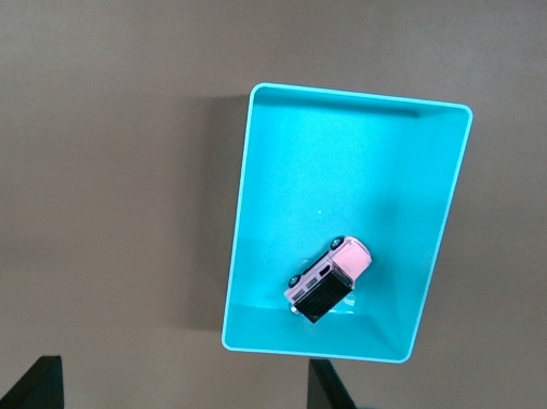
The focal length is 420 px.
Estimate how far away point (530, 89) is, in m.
0.53
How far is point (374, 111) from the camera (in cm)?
53.1
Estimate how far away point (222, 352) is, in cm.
62.4
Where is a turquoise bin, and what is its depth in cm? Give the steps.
Pixel: (362, 165)
Opposite edges: (237, 214), (441, 238)
Span in the image = sqrt((441 - 237)^2 + (238 - 214)^2) = 205 px
Actual span ≈ 24.9 cm
Distance = focal length * actual span / span in the image = 420 * 24.9 / 205 = 51.0 cm
